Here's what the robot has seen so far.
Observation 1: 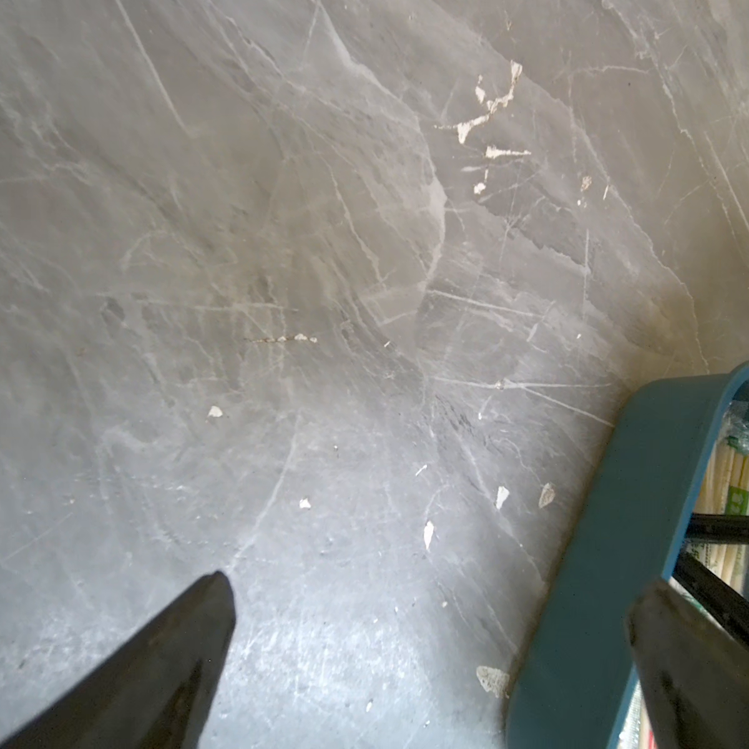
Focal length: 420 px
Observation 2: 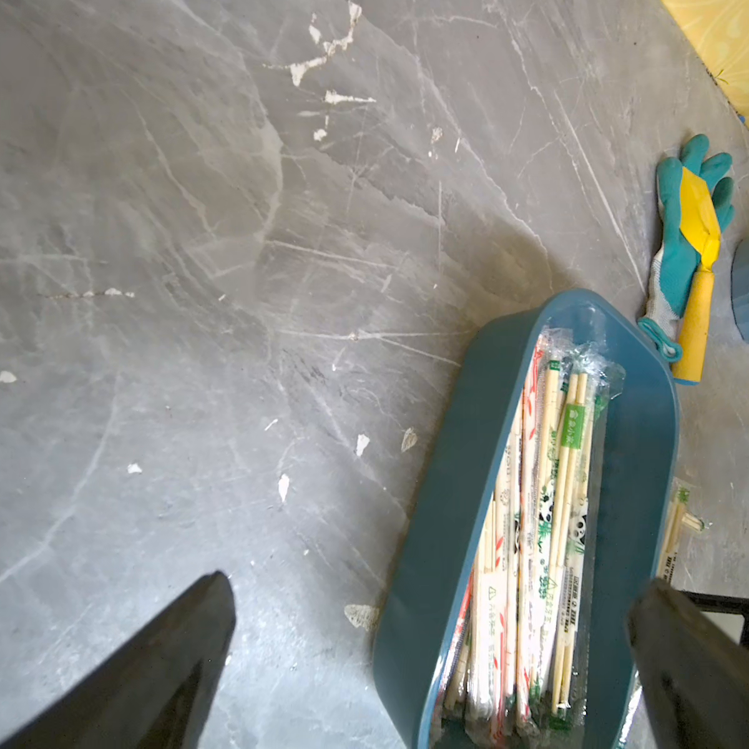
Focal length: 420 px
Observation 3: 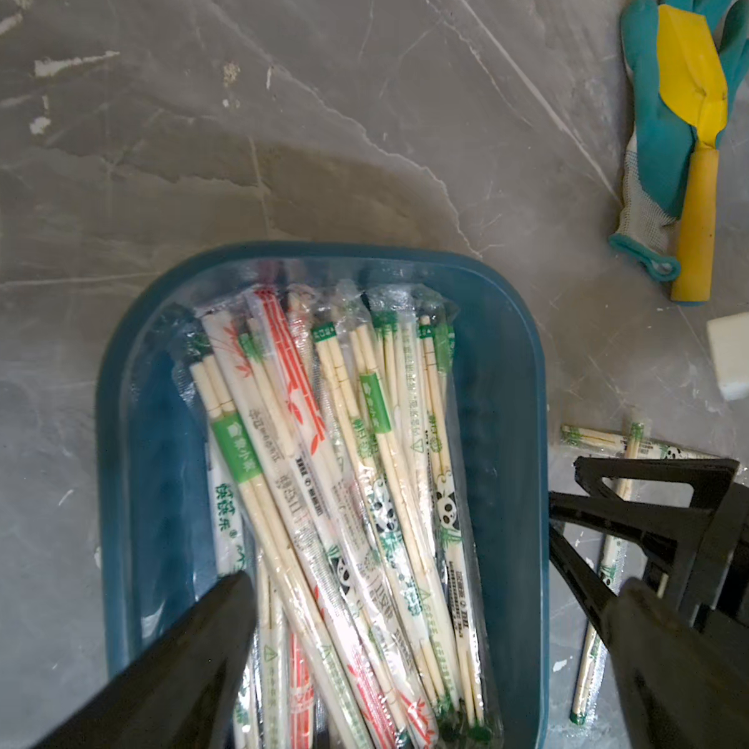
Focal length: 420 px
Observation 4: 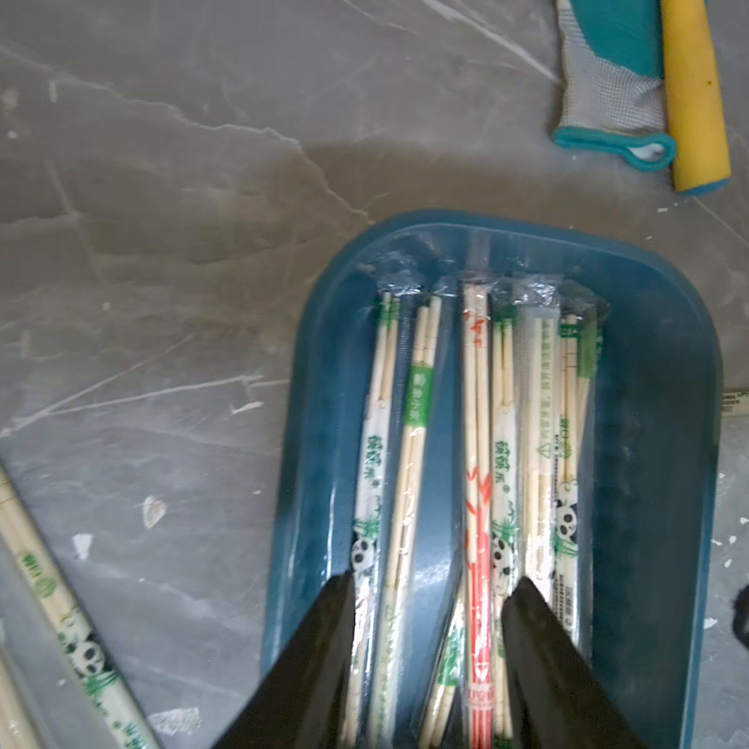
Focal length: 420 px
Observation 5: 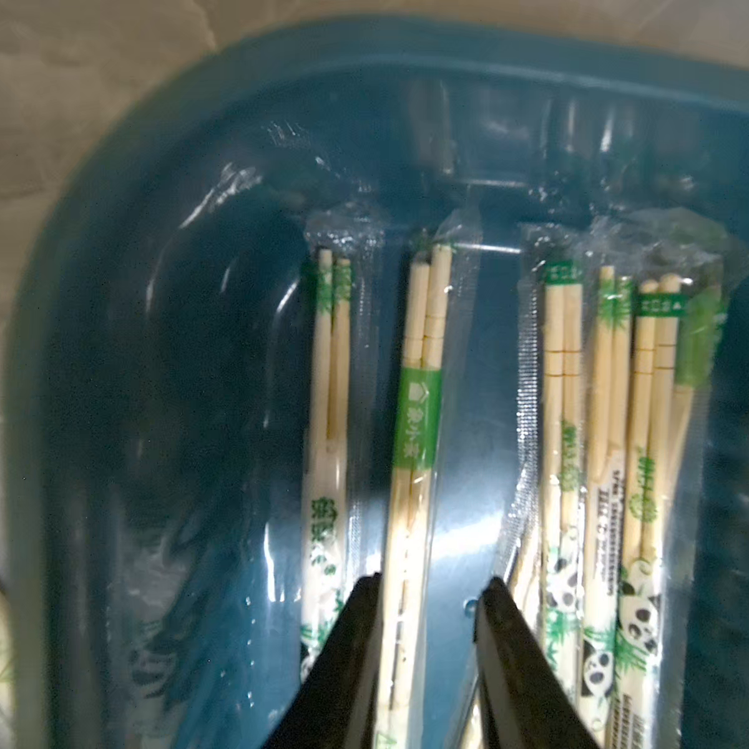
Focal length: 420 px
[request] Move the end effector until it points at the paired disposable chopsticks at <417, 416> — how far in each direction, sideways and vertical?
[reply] 0.1 cm to the left; 2.4 cm up.
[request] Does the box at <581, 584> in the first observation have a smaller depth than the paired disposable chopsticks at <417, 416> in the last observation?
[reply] No.
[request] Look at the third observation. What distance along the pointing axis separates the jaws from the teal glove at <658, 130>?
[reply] 26.1 cm.
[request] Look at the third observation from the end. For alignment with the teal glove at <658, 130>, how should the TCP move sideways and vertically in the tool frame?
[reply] 16.2 cm to the right; 9.3 cm up.
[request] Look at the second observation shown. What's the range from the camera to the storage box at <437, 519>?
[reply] 20.9 cm.
